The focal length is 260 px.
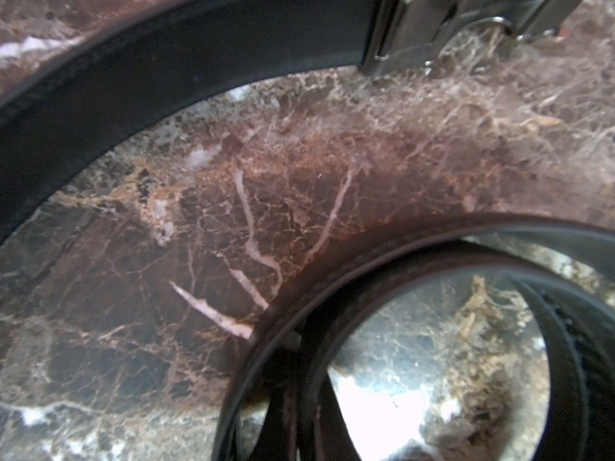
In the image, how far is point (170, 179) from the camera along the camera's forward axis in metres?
0.093

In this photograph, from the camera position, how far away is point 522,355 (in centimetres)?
10.2

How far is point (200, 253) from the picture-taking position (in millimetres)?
95

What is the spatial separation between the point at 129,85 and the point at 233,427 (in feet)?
0.358

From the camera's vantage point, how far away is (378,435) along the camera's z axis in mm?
101

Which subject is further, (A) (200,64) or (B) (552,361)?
(B) (552,361)

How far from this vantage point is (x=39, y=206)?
90 mm

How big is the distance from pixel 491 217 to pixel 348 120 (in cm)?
5.9

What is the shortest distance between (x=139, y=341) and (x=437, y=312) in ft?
0.365

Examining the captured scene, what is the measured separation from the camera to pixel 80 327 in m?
0.094

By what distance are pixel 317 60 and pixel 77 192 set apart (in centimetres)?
9.6

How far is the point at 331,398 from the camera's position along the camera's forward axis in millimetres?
74

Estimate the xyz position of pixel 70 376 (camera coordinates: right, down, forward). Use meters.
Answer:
(-0.087, 0.050, 0.095)

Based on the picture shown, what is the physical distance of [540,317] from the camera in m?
0.100

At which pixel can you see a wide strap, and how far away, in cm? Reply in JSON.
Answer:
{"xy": [99, 100], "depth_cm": 7.6}

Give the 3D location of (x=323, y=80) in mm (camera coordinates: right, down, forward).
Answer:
(6, -52, 94)

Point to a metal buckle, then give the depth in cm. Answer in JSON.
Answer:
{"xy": [439, 36], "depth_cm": 8.5}
